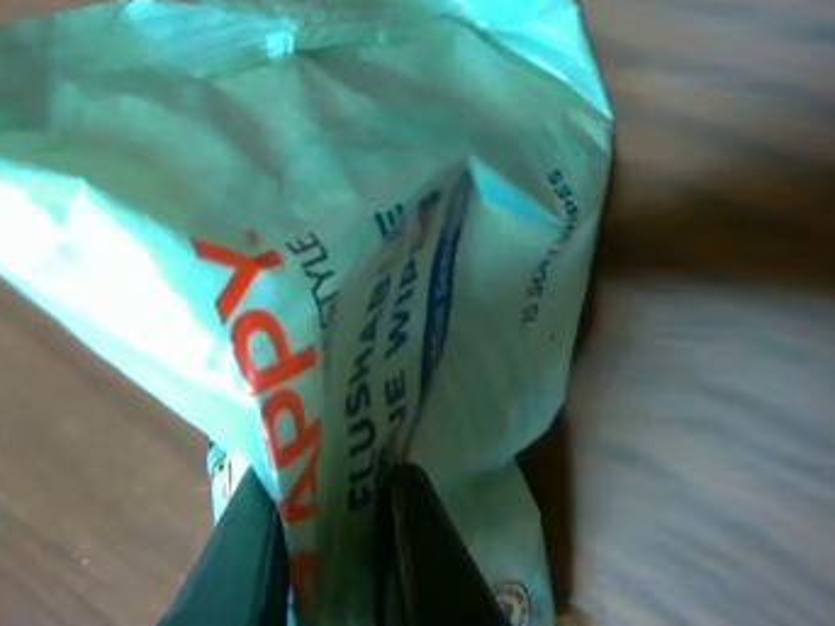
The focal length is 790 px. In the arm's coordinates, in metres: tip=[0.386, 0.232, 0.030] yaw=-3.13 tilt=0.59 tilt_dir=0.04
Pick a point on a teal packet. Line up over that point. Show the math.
Teal packet: at (339, 344)
Going straight down, the gripper lands at: (472, 356)
Error right in the image ≈ 0.003 m
Error up in the image ≈ 0.028 m
Image right, in the arm's axes = (cos(yaw), sin(yaw)) = (cos(-3.13), sin(-3.13)) = (-1.000, -0.012)
Image up, in the arm's axes = (-sin(yaw), cos(yaw)) = (0.012, -1.000)
Move = error right * image right + error up * image up = 0.003 * (-1.000, -0.012) + 0.028 * (0.012, -1.000) = (-0.003, -0.028) m
New position = tip + move = (0.386, 0.232) + (-0.003, -0.028) = (0.383, 0.204) m
Length of the move = sqrt((-0.003)^2 + (-0.028)^2) = 0.028 m
Lined up before moving (within 0.02 m)? 0.028 >= 0.02, so no
